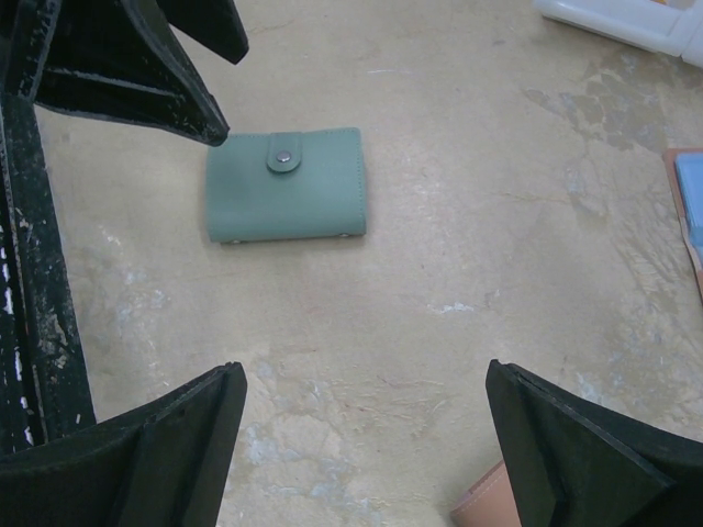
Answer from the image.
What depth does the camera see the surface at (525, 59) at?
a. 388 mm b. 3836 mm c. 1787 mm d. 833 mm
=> a
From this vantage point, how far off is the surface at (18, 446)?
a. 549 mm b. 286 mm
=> b
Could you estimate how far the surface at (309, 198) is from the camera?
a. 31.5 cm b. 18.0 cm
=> a
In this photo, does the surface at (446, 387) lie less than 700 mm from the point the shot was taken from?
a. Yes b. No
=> a
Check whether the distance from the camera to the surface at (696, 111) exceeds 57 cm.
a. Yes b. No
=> b
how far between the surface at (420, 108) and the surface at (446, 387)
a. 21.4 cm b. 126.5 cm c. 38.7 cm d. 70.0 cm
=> a
